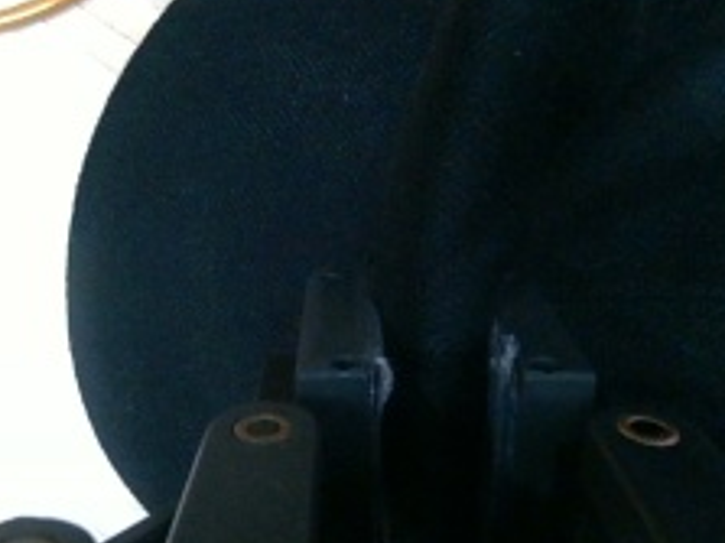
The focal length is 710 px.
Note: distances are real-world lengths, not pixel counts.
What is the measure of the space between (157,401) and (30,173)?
0.281ft

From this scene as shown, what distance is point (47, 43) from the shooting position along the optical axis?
0.665 ft

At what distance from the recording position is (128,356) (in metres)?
0.17

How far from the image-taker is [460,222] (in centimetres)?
10.7

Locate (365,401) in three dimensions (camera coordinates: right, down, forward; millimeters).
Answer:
(0, 15, 79)

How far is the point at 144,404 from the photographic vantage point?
0.552 feet

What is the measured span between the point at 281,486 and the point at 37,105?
0.18 m

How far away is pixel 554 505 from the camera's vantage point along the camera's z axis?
0.08 meters

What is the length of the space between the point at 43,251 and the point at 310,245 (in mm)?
95

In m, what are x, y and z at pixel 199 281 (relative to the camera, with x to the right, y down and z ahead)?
(-0.038, 0.002, 0.164)

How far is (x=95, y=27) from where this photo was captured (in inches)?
8.04

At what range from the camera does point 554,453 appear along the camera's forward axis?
0.08m

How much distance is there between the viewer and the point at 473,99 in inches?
4.11

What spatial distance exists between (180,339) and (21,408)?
0.264ft

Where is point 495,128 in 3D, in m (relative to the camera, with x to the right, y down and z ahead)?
(0.020, -0.021, 0.106)

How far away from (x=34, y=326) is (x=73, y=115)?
64 mm

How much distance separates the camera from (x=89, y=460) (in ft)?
0.71
